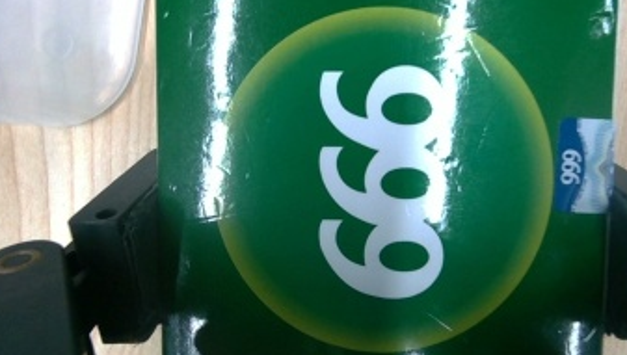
| range to the carton at [382, 60] | 0.07 m. |
| range offset pixel [62, 223] behind pixel [412, 296] | 0.08 m. |
| d(the carton at [382, 60], pixel [62, 223]) | 0.14 m. |
| depth to pixel [434, 108] | 0.07 m. |
| range to pixel [518, 82] | 0.07 m. |
| estimated depth of pixel [294, 125] | 0.07 m. |
| depth of pixel [384, 164] | 0.07 m. |
